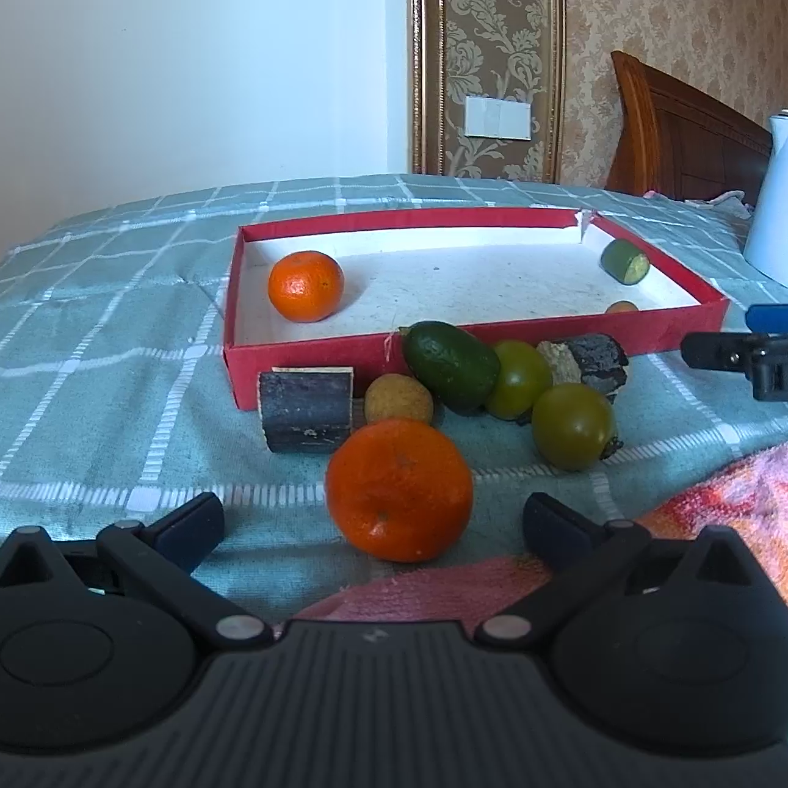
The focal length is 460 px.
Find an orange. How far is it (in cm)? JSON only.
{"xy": [398, 483], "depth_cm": 12.2}
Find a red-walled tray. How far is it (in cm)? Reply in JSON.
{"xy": [500, 274], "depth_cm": 32.5}
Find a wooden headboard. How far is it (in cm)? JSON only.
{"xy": [683, 144], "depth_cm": 97.3}
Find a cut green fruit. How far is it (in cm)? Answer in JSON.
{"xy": [622, 257], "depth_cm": 30.7}
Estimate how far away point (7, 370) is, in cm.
23.1
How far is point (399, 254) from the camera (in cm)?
34.8
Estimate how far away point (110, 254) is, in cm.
39.8
